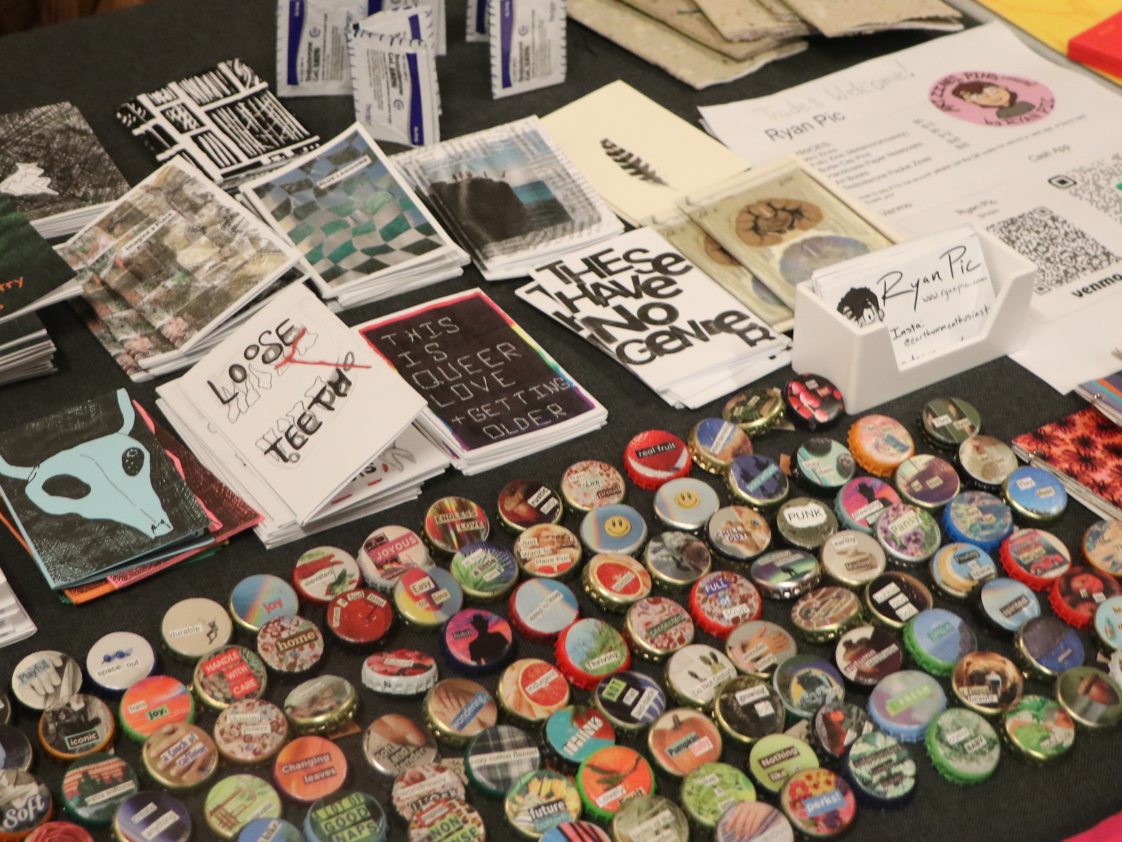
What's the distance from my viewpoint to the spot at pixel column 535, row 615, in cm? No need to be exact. That's 77 cm.
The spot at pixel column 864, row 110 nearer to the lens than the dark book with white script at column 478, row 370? no
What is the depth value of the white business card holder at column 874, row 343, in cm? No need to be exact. Around 84 cm.
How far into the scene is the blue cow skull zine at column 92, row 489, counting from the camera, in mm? It's about 818 mm away.
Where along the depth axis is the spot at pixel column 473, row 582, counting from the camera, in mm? It's 784 mm away.
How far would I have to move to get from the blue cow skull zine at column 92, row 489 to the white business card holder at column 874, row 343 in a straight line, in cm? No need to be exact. 33 cm or so.
